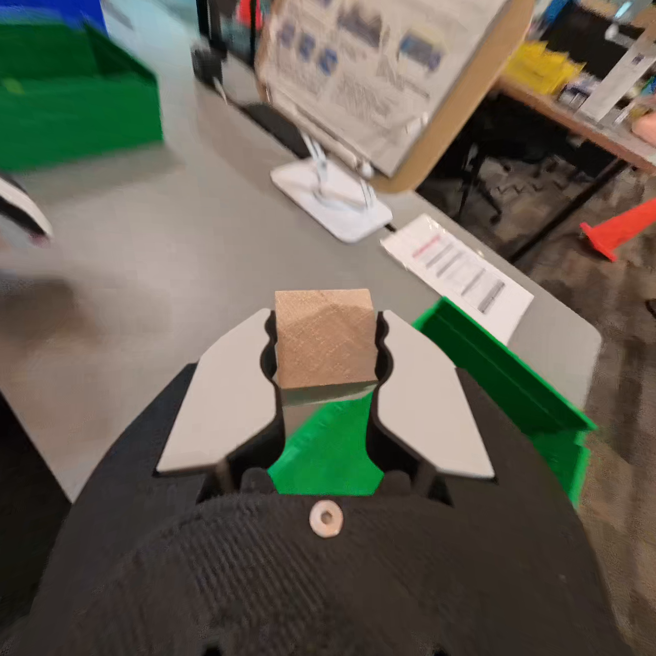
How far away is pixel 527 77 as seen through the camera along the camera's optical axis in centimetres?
123.5

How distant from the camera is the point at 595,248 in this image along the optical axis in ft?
7.618

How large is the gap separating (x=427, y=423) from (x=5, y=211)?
0.403 metres

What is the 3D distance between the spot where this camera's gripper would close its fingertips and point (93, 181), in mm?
510

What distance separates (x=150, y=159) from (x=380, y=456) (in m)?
0.625

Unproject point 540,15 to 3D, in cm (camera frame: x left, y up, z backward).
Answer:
(-206.6, 304.5, -268.2)

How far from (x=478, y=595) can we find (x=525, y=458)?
1.38 inches

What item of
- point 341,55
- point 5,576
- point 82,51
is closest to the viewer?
point 5,576

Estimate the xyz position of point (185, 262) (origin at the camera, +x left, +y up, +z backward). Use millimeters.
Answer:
(204, 93, -393)

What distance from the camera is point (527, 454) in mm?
66

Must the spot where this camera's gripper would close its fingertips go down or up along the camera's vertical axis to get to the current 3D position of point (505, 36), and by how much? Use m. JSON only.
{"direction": "up", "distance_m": 0.294}

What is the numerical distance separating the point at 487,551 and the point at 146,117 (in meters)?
0.676

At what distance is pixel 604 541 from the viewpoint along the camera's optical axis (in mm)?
1053

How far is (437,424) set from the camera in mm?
73

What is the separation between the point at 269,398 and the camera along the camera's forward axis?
0.080 metres

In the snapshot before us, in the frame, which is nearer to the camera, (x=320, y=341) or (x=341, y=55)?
(x=320, y=341)

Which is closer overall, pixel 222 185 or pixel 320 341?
pixel 320 341

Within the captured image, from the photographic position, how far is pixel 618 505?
114.4 cm

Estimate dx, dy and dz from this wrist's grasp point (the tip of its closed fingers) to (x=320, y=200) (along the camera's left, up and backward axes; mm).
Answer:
(14, 243, -394)

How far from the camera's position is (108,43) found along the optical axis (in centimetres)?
47.3

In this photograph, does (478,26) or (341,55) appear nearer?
(478,26)

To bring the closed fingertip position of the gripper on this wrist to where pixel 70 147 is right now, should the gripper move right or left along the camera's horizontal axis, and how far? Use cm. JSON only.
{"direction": "left", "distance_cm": 39.9}

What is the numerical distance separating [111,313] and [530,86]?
72.47 inches

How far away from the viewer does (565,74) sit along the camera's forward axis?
121.3cm

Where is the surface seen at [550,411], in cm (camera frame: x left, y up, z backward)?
(-25.6, -9.6, -31.6)

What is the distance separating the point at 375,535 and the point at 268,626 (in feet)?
0.066

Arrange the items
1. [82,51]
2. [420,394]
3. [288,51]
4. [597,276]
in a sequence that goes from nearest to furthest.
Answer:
[420,394] < [288,51] < [82,51] < [597,276]
